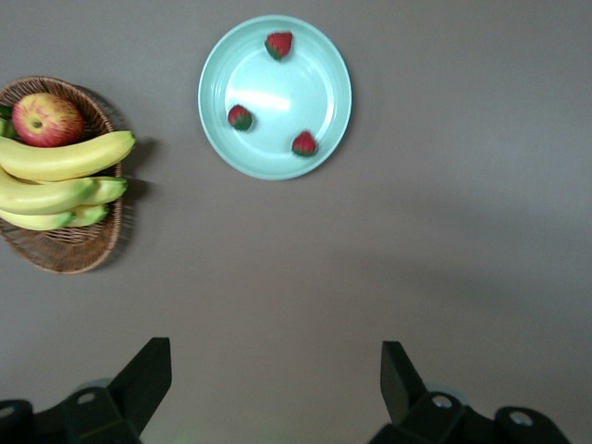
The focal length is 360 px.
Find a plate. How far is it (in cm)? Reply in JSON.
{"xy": [314, 55], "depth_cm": 45.2}
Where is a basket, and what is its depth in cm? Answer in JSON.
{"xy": [64, 251], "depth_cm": 54.3}
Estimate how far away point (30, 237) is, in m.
0.541
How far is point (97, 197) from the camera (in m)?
0.464
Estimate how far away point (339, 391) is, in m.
0.570
